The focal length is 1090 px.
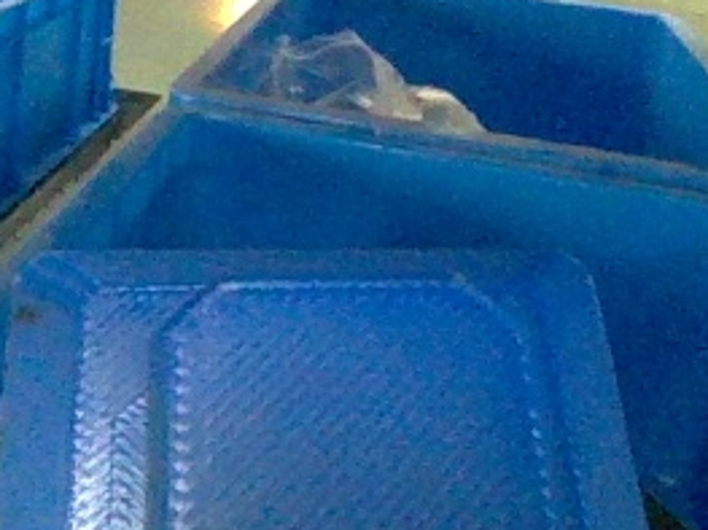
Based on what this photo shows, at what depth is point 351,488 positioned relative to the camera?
68mm

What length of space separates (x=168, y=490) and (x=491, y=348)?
0.92 inches

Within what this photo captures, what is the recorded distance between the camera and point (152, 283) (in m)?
0.07

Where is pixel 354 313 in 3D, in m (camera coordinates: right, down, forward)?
(0.000, 0.003, 0.074)

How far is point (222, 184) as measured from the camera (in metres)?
0.59

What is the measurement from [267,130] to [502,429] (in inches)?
20.39

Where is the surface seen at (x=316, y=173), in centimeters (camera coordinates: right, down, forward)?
(-2.1, -4.9, 58.7)

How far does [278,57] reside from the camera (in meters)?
0.84

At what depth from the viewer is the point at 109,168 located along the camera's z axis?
49.3 cm

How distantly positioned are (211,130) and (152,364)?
20.48 inches

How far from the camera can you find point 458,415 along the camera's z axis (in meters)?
0.07

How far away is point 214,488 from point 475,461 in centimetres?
1.7

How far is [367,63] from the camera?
80.1 centimetres

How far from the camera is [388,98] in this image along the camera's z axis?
0.79m

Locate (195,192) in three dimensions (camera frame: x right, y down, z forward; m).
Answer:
(-0.087, -0.040, 0.589)

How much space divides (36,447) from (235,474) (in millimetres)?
13

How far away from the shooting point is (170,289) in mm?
74
